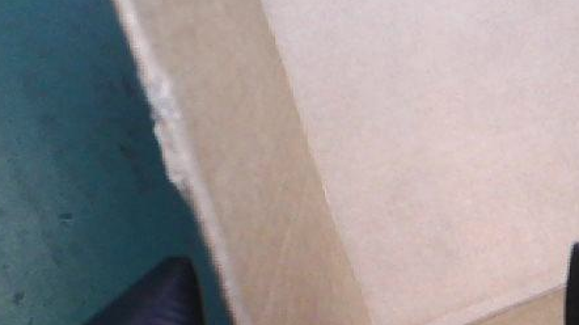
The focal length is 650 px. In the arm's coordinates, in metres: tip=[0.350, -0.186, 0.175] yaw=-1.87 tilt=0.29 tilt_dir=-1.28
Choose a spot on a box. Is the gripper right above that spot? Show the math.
Box: pixel (430, 67)
Where the gripper would land: (320, 186)
Error right in the picture ≈ 0.041 m
Error up in the picture ≈ 0.031 m
Picture right, in the arm's axes = (cos(yaw), sin(yaw)) = (cos(-1.87), sin(-1.87)) = (-0.295, -0.956)
Picture up, in the arm's axes = (-sin(yaw), cos(yaw)) = (0.956, -0.295)
Move = error right · picture right + error up · picture up = 0.041 · (-0.295, -0.956) + 0.031 · (0.956, -0.295) = (0.018, -0.048) m
Goal = tip + move = (0.350, -0.186) + (0.018, -0.048) = (0.368, -0.234) m
Distance to move = √(0.018² + (-0.048)²) = 0.051 m
Lined up (within 0.02 m)? 0.051 ≥ 0.02, so no
